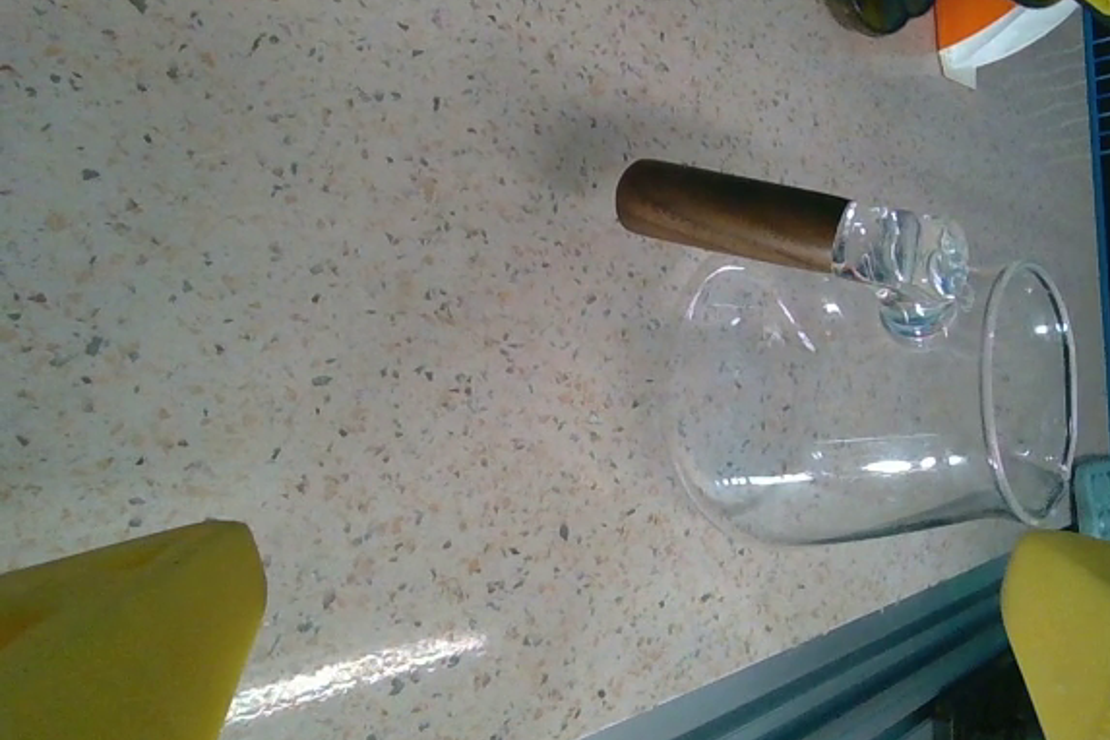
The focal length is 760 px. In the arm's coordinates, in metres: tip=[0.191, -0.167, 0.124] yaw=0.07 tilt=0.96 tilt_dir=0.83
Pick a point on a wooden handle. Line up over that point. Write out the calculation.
Wooden handle: pixel (735, 212)
Where the gripper would land: (278, 484)
Error right in the picture ≈ 0.088 m
Error up in the picture ≈ 0.068 m
Picture right, in the arm's axes = (cos(yaw), sin(yaw)) = (cos(0.07), sin(0.07)) = (0.998, 0.070)
Picture up, in the arm's axes = (-sin(yaw), cos(yaw)) = (-0.070, 0.998)
Move = error right * picture right + error up * picture up = 0.088 * (0.998, 0.070) + 0.068 * (-0.070, 0.998) = (0.083, 0.074) m
Target = tip + move = (0.191, -0.167) + (0.083, 0.074) = (0.274, -0.093) m
Length of the move = sqrt(0.083^2 + 0.074^2) = 0.111 m
Lined up before moving (within 0.02 m)? 0.111 >= 0.02, so no
